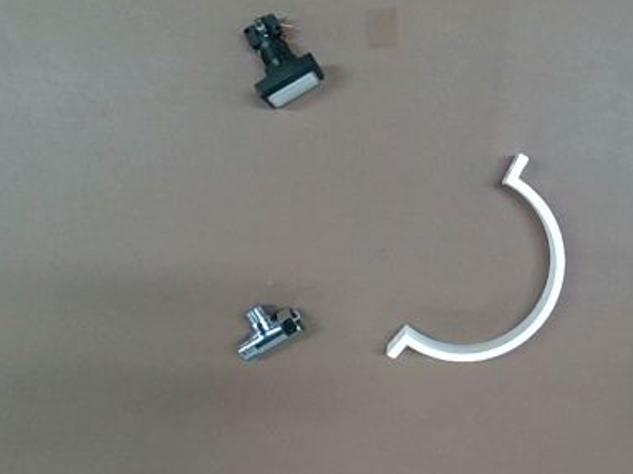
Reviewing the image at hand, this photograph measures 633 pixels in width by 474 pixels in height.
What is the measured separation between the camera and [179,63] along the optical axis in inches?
21.37

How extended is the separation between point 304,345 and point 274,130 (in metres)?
0.18

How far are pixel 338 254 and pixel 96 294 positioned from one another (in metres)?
0.21

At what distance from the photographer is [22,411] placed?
0.59 m

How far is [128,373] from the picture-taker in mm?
572

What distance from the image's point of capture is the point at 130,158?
1.821 feet

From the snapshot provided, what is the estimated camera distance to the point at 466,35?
1.673 feet

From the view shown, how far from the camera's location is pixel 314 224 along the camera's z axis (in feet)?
1.77

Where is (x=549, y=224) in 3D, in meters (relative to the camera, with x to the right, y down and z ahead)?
(0.185, -0.010, 0.498)

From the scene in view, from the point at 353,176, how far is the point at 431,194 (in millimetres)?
65

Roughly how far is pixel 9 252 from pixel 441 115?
1.251ft

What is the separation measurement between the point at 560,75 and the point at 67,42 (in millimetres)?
393

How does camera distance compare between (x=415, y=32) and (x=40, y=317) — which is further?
(x=40, y=317)

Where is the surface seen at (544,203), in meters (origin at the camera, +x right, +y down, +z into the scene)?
(0.180, -0.027, 0.497)

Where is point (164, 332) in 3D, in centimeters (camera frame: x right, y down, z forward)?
(-12.9, 8.3, 56.4)

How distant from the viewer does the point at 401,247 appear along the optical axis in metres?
0.53

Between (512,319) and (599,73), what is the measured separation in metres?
0.21

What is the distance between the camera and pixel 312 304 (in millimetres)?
544

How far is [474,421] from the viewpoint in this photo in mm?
534

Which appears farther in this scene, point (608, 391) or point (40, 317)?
point (40, 317)

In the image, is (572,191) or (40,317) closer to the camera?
(572,191)
